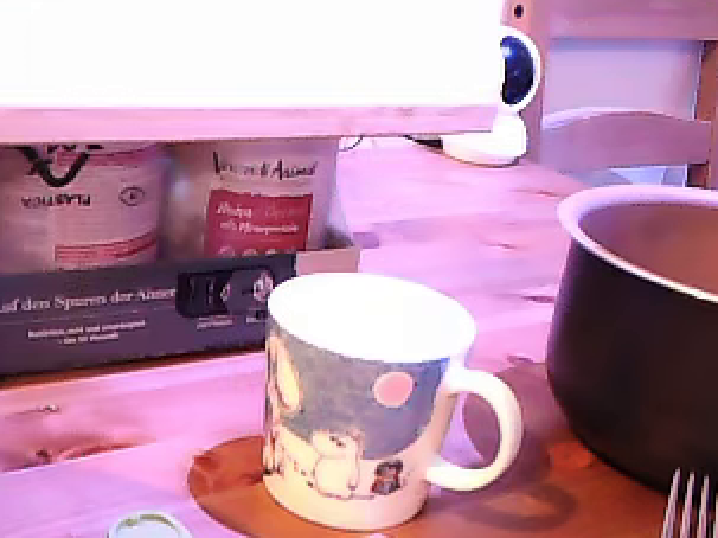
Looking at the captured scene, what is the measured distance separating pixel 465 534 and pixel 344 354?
0.102 meters

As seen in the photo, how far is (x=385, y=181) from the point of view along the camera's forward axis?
95.2cm

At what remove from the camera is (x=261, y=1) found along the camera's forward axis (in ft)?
3.315

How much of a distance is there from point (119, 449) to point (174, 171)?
15.1cm

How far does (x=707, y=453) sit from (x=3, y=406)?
0.316m

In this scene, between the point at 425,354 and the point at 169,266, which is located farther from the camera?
the point at 169,266

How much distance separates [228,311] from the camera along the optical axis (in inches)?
22.50

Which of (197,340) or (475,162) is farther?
(475,162)

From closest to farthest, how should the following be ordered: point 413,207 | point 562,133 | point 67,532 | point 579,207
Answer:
point 67,532 < point 579,207 < point 413,207 < point 562,133

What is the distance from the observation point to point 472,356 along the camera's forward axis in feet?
2.016

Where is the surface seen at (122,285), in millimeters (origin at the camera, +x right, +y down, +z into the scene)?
(-118, 8, 532)

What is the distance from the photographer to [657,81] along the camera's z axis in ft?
4.726

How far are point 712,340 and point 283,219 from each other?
22.7 cm

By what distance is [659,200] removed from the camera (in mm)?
590

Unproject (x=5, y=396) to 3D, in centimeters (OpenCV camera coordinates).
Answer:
(-16.7, 6.0, 49.8)

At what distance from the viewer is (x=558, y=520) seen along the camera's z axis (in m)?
0.459

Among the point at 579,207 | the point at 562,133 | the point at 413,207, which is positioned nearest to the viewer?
the point at 579,207

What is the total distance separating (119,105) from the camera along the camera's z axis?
479 millimetres

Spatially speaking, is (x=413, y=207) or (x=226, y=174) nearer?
(x=226, y=174)

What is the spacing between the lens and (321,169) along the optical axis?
22.32 inches

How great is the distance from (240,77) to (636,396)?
247 millimetres

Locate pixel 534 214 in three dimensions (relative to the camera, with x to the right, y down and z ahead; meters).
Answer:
(0.146, -0.045, 0.912)

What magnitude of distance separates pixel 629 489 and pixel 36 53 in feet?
1.144
